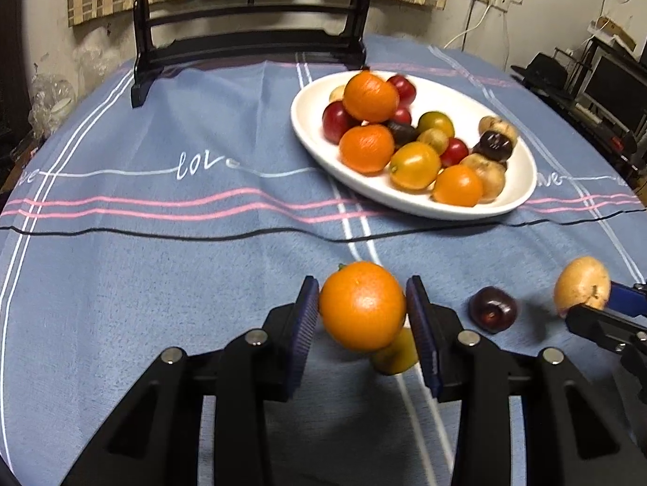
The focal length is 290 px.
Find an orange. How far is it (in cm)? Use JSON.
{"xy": [362, 300], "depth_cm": 10.7}
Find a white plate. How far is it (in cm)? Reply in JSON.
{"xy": [307, 109], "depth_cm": 27.4}
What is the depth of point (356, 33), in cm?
40.5
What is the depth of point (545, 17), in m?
1.002
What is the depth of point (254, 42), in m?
0.369
